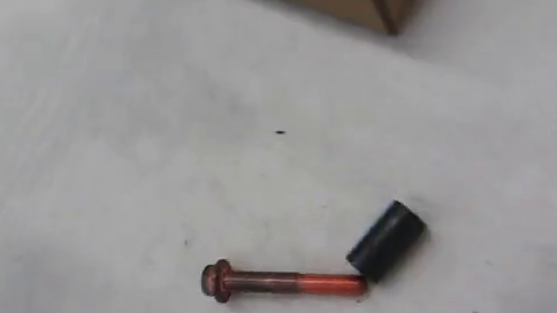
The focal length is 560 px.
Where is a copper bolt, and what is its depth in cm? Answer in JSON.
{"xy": [221, 280], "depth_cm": 23.4}
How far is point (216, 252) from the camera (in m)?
0.25
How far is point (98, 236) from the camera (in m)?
0.27
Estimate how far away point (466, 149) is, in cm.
23.4
